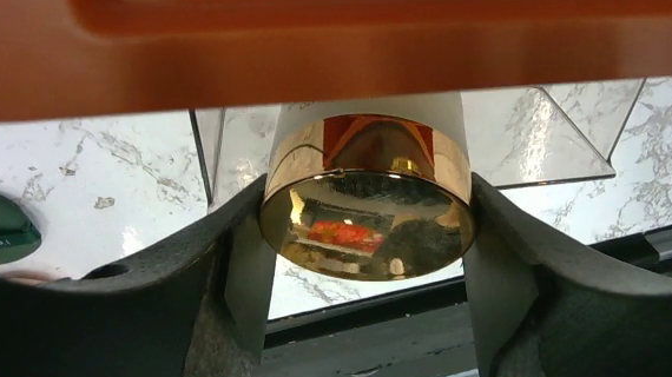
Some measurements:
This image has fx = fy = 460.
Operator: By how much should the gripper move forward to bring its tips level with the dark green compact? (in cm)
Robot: Around 1.9 centimetres forward.
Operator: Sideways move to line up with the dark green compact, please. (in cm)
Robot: From here, 17.4 centimetres to the left.
